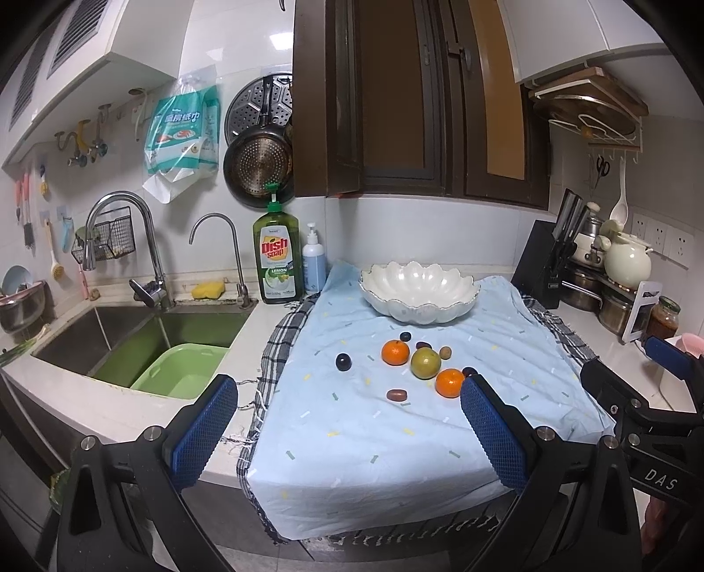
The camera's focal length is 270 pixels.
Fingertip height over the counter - 0.192m
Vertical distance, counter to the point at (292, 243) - 0.149m
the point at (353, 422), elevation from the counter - 0.000m
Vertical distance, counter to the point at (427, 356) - 0.036m
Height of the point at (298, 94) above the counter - 0.442m
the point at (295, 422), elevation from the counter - 0.000m
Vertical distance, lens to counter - 0.277m
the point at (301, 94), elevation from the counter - 0.442m
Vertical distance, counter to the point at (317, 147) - 0.343m
